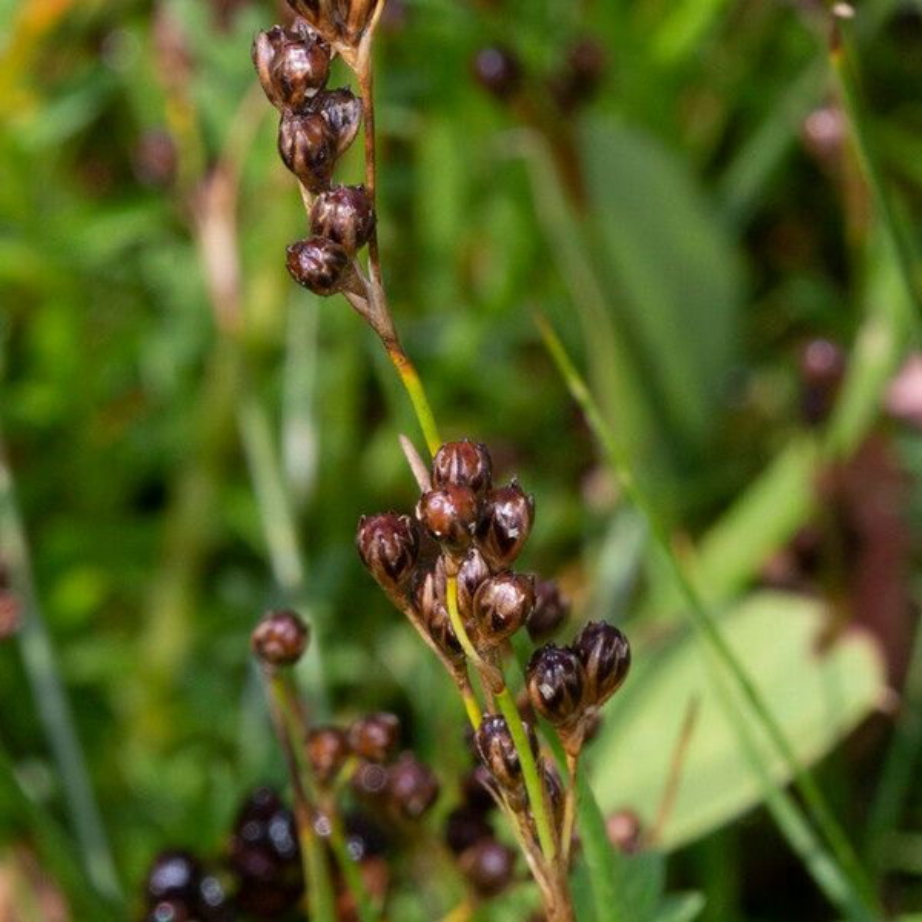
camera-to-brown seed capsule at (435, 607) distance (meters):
0.096
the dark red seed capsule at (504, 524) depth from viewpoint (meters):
0.093
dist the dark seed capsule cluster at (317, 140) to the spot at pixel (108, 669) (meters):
0.089
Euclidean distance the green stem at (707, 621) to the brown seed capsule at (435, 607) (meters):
0.032
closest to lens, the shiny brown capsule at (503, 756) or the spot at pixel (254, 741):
shiny brown capsule at (503, 756)
